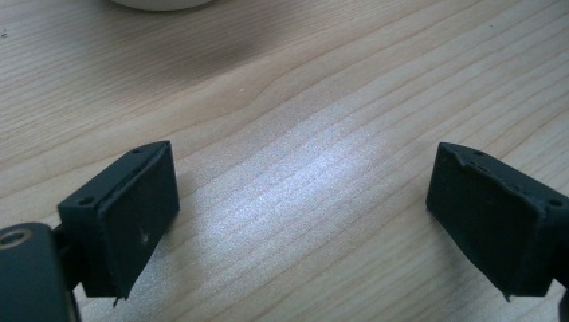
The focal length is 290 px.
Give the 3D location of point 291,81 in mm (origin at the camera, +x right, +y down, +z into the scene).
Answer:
(3, -33, 121)

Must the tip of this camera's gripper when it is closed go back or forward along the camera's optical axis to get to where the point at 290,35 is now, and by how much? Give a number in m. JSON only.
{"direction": "forward", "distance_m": 0.020}

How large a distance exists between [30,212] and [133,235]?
0.06 meters

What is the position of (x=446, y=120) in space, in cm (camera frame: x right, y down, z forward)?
(6.4, -1.6, 11.5)

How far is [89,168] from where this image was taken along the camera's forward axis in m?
0.10

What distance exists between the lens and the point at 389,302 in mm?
88

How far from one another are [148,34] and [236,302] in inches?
4.68

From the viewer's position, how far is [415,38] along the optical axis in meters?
0.13

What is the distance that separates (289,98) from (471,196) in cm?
7.2

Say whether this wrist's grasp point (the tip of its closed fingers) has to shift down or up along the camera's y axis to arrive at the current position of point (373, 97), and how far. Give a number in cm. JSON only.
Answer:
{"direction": "up", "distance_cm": 2.8}

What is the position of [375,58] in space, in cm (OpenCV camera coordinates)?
(4.0, -4.5, 12.7)

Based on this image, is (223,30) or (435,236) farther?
(223,30)

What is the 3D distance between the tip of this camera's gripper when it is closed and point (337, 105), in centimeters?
2.7

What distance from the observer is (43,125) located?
111mm

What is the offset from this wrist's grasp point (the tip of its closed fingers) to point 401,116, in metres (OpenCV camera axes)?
(0.037, -0.020, 0.004)

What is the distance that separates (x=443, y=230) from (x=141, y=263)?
0.304 feet

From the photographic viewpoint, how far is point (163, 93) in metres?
0.12

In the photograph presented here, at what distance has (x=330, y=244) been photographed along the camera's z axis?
0.312ft

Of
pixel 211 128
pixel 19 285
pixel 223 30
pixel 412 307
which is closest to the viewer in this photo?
pixel 19 285

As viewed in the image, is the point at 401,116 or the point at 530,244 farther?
the point at 401,116

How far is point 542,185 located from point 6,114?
175 millimetres

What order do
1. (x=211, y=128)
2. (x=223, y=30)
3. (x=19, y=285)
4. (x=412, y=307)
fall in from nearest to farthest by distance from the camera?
(x=19, y=285) → (x=412, y=307) → (x=211, y=128) → (x=223, y=30)

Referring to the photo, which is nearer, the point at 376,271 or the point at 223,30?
the point at 376,271

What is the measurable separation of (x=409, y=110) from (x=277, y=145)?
5.5cm

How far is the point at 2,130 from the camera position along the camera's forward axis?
11.0cm

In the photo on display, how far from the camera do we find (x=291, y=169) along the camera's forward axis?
0.346 ft

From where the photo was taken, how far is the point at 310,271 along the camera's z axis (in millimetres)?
92
